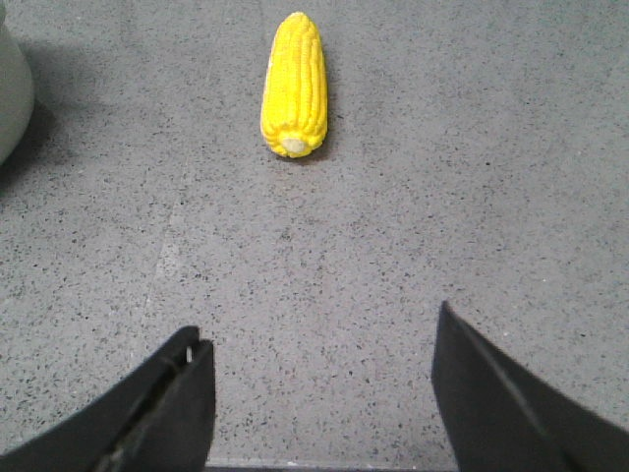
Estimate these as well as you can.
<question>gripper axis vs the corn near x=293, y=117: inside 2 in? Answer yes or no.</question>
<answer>Yes</answer>
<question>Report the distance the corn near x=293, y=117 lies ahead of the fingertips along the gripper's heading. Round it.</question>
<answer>It's 26 cm.</answer>
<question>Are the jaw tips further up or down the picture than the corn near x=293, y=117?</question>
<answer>The jaw tips are further down in the picture.</answer>
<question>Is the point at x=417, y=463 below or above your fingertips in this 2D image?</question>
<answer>In the 2D image, the point at x=417, y=463 is below the fingertips.</answer>
